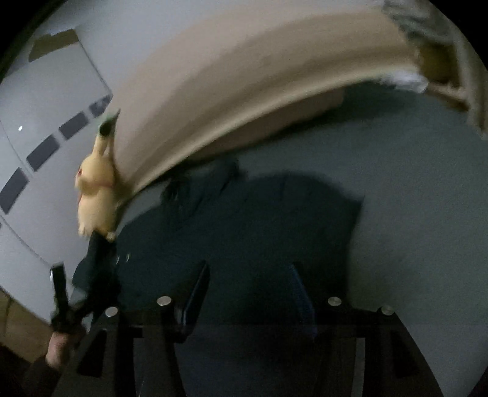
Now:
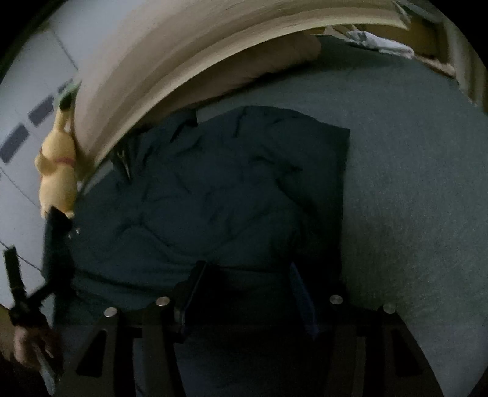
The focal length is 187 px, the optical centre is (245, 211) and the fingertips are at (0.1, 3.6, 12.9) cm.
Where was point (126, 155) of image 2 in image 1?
[179, 199]
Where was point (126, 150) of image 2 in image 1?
[178, 194]
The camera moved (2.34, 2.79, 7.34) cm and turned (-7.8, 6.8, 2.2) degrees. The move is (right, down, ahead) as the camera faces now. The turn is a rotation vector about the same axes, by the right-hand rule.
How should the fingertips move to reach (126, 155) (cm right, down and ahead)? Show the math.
Same point in image 1: (179, 199)
Lens distortion: too large to triangulate
Depth by eye: about 24.8 cm
Right of the camera: about -19.3 cm
Down from the camera: about -9.0 cm
Offset = (right, down, depth) - fingertips = (-19.3, -9.0, 24.8) - (0.1, 3.6, 12.9) = (-19.4, -12.6, 11.9) cm
Would the fingertips close on that exact spot? no
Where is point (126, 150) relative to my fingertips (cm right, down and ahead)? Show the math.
Same point in image 1: (178, 194)
Lens distortion: too large to triangulate
Depth by eye: about 24.8 cm
Right of the camera: about -19.5 cm
Down from the camera: about -10.0 cm
Offset = (right, down, depth) - fingertips = (-19.5, -10.0, 24.8) - (0.1, 3.6, 12.9) = (-19.6, -13.6, 11.9) cm
Would the fingertips close on that exact spot? no
